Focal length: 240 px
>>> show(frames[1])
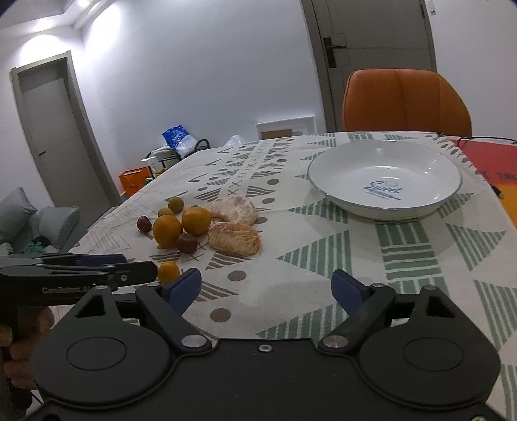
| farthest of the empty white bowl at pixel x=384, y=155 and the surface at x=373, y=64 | the surface at x=373, y=64 |
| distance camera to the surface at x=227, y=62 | 157.0 cm |
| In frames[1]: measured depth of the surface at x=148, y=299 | 7.5 cm |
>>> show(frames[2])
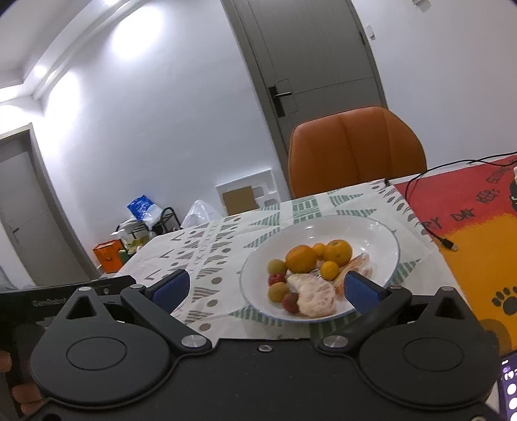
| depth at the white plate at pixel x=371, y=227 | 31.5 cm |
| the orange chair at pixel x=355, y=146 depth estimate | 76.4 cm |
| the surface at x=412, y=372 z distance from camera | 3.9 cm |
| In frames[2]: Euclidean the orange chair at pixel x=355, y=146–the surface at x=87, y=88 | 237.3 cm |
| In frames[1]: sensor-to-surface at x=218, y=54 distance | 153.7 cm |
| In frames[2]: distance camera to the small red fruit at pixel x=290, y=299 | 25.8 cm |
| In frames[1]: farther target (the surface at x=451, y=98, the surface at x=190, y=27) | the surface at x=190, y=27 |
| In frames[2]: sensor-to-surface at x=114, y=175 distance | 194.0 cm |
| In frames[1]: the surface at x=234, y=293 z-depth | 21.1 cm |
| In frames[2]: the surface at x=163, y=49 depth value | 144.1 cm |
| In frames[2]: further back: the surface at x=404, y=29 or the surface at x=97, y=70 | the surface at x=97, y=70 |
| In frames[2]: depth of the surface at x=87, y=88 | 158.8 cm |
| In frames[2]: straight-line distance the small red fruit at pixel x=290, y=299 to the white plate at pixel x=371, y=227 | 15.4 cm |
